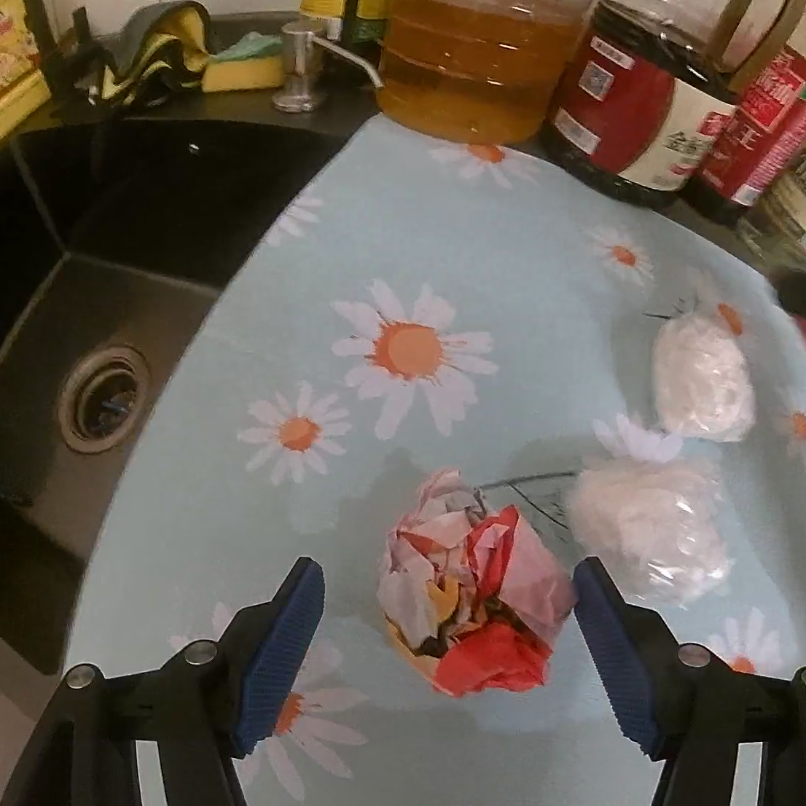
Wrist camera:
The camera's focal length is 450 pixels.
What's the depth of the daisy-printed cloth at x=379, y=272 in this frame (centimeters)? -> 17.7 cm
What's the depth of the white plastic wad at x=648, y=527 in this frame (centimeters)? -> 11.7 cm
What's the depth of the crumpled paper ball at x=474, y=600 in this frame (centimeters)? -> 10.4 cm
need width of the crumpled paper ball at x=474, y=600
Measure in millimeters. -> 50 mm
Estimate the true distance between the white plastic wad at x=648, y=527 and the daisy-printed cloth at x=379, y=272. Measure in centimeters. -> 14.3 cm
